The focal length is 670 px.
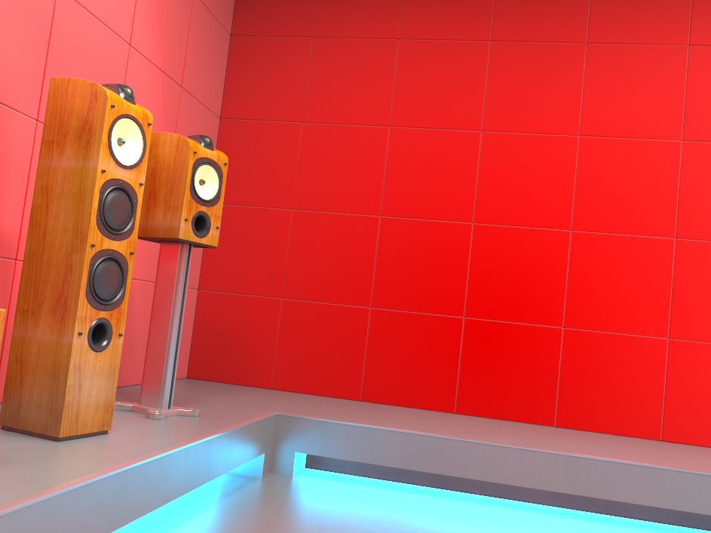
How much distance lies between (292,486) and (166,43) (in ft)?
6.96

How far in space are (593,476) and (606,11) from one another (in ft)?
7.82

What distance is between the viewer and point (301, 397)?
3.44 m

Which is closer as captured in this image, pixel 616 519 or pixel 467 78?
pixel 616 519

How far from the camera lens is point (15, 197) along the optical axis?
90.7 inches

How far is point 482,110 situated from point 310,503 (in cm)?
223

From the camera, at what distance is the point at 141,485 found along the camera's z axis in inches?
68.0

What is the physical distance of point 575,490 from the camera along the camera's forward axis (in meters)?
2.56

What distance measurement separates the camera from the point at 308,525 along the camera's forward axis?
2.15 metres

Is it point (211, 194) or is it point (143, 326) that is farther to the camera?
point (143, 326)

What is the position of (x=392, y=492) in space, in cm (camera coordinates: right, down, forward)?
(15, 91, 269)

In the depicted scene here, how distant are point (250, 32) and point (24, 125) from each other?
1887 millimetres

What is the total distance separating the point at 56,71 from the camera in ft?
8.04

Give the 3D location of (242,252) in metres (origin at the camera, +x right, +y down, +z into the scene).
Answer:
(-0.64, -0.08, 3.77)

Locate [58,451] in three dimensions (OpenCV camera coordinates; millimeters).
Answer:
(-769, 478, 1733)

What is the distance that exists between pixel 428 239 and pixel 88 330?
2.05 meters

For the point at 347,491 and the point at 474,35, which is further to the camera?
the point at 474,35

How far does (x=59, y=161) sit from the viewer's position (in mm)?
1950

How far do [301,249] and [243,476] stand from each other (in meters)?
1.39

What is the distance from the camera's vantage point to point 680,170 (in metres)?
3.36

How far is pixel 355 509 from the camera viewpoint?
2394mm

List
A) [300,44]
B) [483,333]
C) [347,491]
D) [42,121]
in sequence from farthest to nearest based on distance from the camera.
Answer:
[300,44]
[483,333]
[347,491]
[42,121]

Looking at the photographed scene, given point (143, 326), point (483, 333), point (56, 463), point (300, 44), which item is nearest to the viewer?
point (56, 463)
